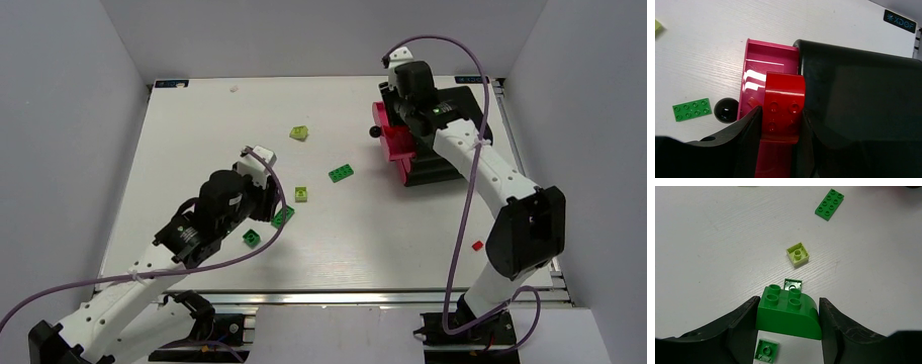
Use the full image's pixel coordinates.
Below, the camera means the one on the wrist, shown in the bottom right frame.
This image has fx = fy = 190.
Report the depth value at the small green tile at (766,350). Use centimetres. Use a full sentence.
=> The distance between the lens and the small green tile at (766,350) is 30.4 centimetres.
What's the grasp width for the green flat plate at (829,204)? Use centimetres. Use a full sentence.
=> To grasp the green flat plate at (829,204), the gripper must open about 3.3 centimetres.
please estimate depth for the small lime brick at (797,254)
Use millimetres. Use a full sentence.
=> Relative to the camera, the small lime brick at (797,254) sits at a depth of 347 millimetres.
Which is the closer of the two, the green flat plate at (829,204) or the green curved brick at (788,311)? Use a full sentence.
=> The green flat plate at (829,204) and the green curved brick at (788,311) differ in depth, and the closer of them is the green curved brick.
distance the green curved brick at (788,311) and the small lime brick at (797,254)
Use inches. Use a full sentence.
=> A straight line from the green curved brick at (788,311) to the small lime brick at (797,254) would be 9.1 inches long.
